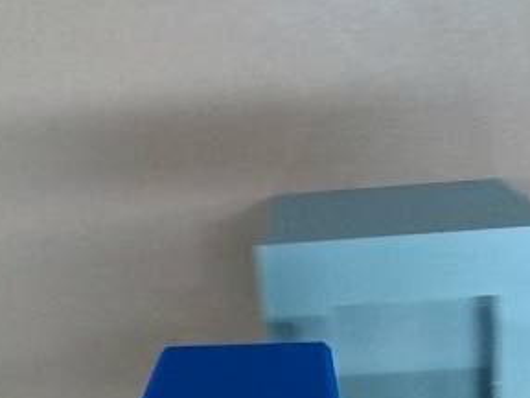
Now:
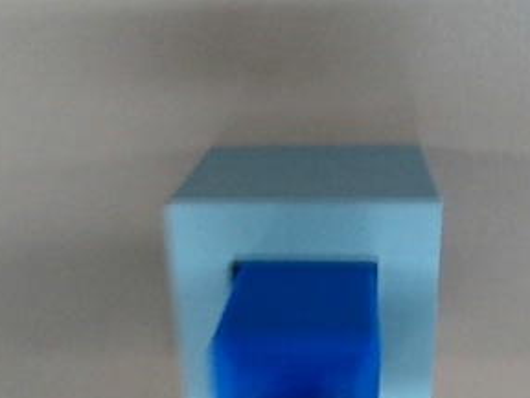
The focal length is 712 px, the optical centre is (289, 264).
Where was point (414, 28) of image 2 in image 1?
[489, 55]
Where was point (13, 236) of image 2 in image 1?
[50, 306]
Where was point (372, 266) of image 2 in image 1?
[492, 303]
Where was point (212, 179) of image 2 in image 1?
[292, 221]
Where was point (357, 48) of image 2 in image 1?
[429, 79]
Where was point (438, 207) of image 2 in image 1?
out of view
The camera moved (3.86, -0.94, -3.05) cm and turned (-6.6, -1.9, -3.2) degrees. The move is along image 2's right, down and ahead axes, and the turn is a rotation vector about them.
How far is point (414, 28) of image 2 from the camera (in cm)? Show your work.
Same point in image 1: (489, 55)
Lens distortion: small
With the camera's turn undone = (489, 55) rotated by (6.6, 1.9, 3.2) degrees = (538, -27)
Disparity in x = 538 − 414 = 124 px
Pixels from centre = 538 − 289 = 249 px
Depth = (focal length × move right − pixels from centre × move ahead) / disparity = (712 × 3.86 − 249 × (-3.05)) / 124 = (2748.32 − (-759.45)) / 124 = 3507.77 / 124 = 28.3 cm
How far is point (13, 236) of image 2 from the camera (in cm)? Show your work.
Same point in image 1: (50, 306)
Lens distortion: small
With the camera's turn undone = (50, 306) rotated by (6.6, 1.9, 3.2) degrees = (76, 211)
Disparity in x = 76 − 13 = 63 px
Pixels from centre = 76 − 289 = -213 px
Depth = (focal length × move right − pixels from centre × move ahead) / disparity = (712 × 3.86 − (-213) × (-3.05)) / 63 = (2748.32 − 649.65) / 63 = 2098.67 / 63 = 33.3 cm
